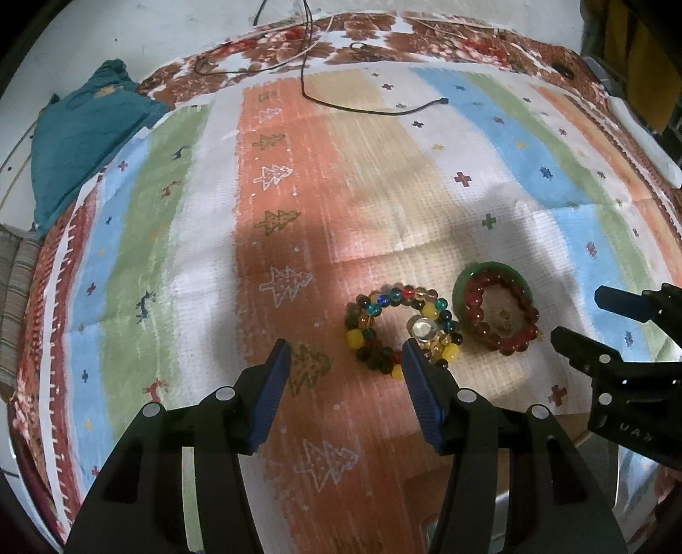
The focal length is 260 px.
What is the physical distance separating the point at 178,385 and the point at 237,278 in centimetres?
10.3

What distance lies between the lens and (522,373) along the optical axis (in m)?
0.162

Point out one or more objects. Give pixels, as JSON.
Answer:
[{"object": "striped cushion", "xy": [17, 307]}, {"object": "brown floral sheet", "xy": [426, 37]}, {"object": "clear ring", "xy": [422, 328]}, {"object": "green bangle", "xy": [463, 284]}]

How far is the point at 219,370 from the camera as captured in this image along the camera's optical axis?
0.172 m

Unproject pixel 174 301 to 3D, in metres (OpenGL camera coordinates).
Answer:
(-0.150, -0.018, -0.194)

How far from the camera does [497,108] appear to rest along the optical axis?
31.6 centimetres

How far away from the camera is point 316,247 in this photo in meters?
0.214

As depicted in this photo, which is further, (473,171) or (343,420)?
(473,171)

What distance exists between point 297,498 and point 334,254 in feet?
0.617

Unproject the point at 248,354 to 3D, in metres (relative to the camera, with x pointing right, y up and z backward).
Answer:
(-0.070, -0.053, -0.177)

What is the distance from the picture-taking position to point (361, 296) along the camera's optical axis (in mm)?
196

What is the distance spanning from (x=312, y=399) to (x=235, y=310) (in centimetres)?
9.0

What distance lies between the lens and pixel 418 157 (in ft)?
0.840

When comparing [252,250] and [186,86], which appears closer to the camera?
[252,250]

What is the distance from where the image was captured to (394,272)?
0.203 metres

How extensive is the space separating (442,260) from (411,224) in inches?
1.64

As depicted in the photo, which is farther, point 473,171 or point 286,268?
point 473,171

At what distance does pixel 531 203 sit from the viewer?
222 mm
